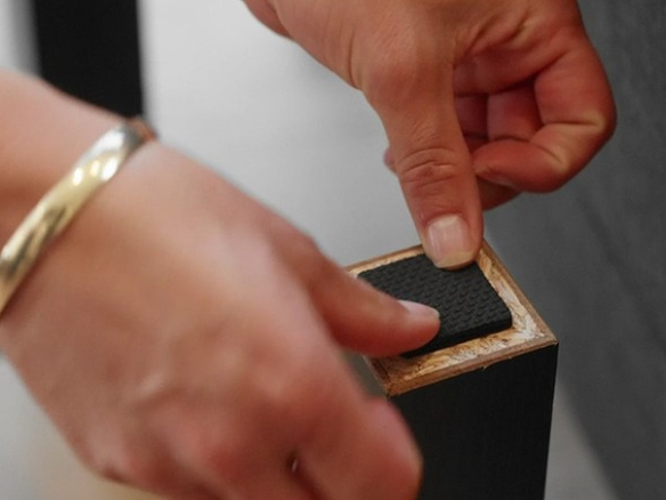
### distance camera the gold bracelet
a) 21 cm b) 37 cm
b)

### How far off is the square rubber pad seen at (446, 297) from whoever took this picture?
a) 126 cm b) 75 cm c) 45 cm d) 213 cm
c)

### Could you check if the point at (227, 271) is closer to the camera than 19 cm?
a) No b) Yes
a)

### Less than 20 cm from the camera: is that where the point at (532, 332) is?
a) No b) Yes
a)

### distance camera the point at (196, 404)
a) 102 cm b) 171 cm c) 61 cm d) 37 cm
d)

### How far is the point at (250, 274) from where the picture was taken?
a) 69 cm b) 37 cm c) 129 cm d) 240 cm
b)

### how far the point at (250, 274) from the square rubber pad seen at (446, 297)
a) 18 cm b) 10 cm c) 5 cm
b)

